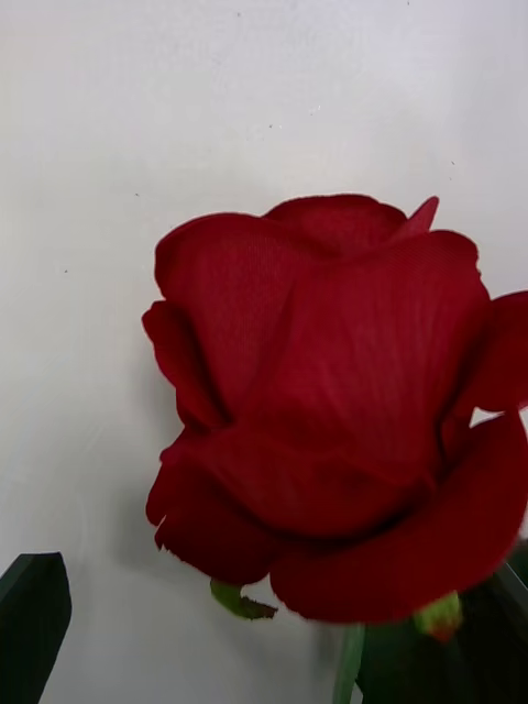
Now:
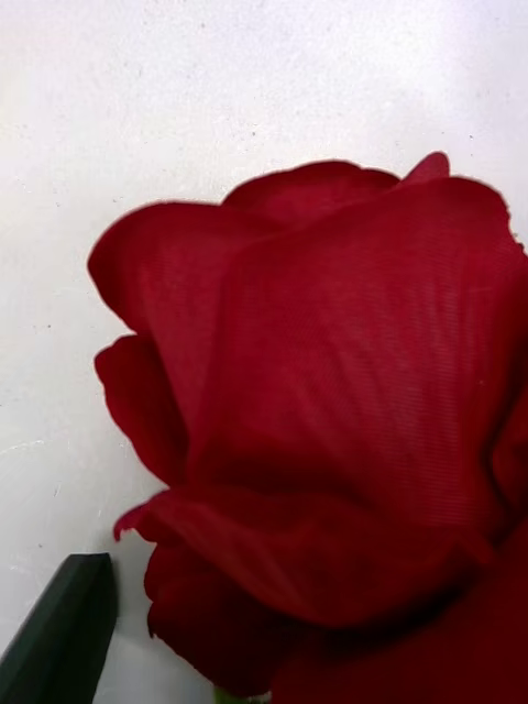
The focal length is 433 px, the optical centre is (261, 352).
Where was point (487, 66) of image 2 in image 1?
[478, 102]
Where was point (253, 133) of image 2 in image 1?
[270, 126]
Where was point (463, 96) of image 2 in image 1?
[454, 125]
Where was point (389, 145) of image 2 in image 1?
[385, 158]
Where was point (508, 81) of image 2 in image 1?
[493, 119]
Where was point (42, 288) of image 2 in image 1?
[63, 237]
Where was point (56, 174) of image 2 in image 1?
[86, 133]
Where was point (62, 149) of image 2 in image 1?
[93, 109]
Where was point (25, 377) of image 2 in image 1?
[40, 315]
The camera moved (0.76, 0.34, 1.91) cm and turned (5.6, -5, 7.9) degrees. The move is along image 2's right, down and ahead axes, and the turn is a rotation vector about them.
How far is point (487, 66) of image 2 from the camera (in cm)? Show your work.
Match in image 1: (478, 102)
Lens distortion: small
Without the rotation = (478, 102) rotated by (-5.6, 5, -7.9) degrees = (480, 117)
Disparity in y = 117 - 66 = 51 px
Pixels from centre = 117 - 352 = -235 px
Depth = (focal length · move down - pixels from centre · move ahead) / disparity = (433 · 0.34 - (-235) · 1.91) / 51 = (147.22 - (-448.85)) / 51 = 596.07 / 51 = 11.7 cm
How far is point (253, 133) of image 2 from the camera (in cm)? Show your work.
Match in image 1: (270, 126)
Lens distortion: small
Without the rotation = (270, 126) rotated by (-5.6, 5, -7.9) degrees = (280, 175)
Disparity in y = 175 - 133 = 42 px
Pixels from centre = 175 - 352 = -177 px
Depth = (focal length · move down - pixels from centre · move ahead) / disparity = (433 · 0.34 - (-177) · 1.91) / 42 = (147.22 - (-338.07)) / 42 = 485.29 / 42 = 11.6 cm
